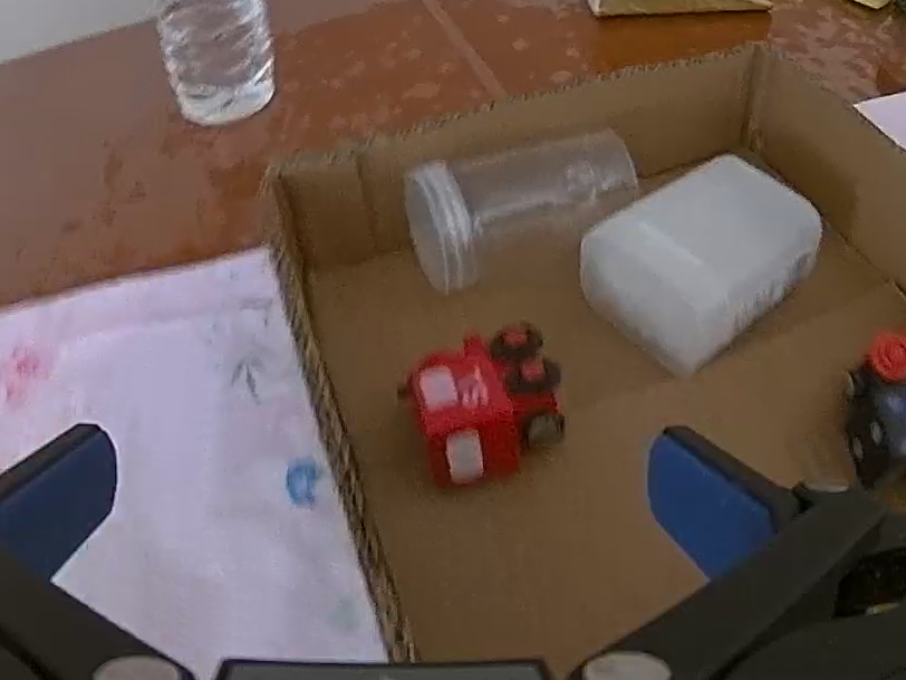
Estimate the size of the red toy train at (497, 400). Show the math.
Actual span: about 5.0 cm
Endpoints: (422, 431), (561, 375)
Apparent span = sqrt((561 - 422)^2 + (431 - 375)^2) = 150 px
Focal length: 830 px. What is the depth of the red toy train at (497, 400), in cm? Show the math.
Distance = focal length * actual span / apparent span = 830 * 5.0 / 150 = 27.7 cm
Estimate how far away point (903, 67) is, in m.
0.466
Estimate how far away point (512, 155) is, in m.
0.334
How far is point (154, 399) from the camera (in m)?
0.336
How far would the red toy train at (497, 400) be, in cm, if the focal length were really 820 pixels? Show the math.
Distance = focal length * actual span / apparent span = 820 * 5.0 / 150 = 27.3 cm
